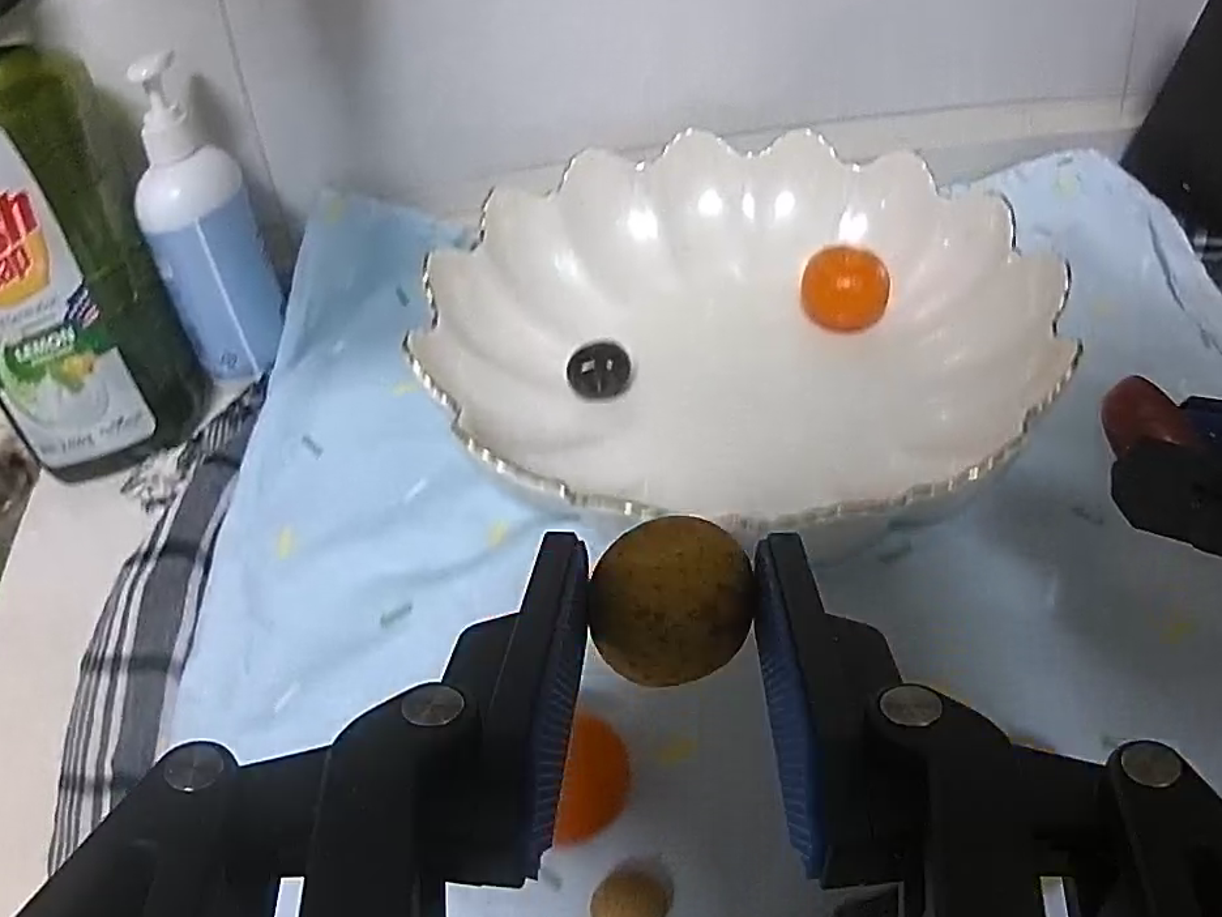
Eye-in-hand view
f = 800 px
Q: Vertically in the image, from the blue cloth at [370, 538] to the small orange fruit at [842, 280]: up or down?
[A] down [B] up
A: B
Q: Should the blue cloth at [370, 538] be moved right or left so that it lands in the horizontal middle of the photo?
[A] left [B] right
A: B
Q: The scalloped white bowl at [755, 421] stays put; if you carried the blue cloth at [370, 538] there, would you move it right or left across the image?
[A] right [B] left
A: A
Q: In this image, would the blue cloth at [370, 538] be right or left of the small orange fruit at [842, 280]?
[A] left [B] right
A: A
Q: Is the small orange fruit at [842, 280] a place that the speckled yellow-brown fruit at [675, 597] reaches by moving closer to the camera or farther from the camera?
[A] farther [B] closer
A: A
